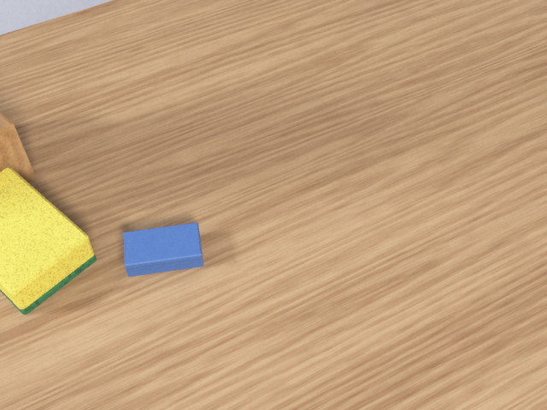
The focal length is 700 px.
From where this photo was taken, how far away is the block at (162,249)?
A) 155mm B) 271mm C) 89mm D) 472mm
D)

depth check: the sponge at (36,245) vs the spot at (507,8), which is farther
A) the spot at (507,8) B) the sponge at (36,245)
A)

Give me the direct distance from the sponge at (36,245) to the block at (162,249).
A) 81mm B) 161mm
A)

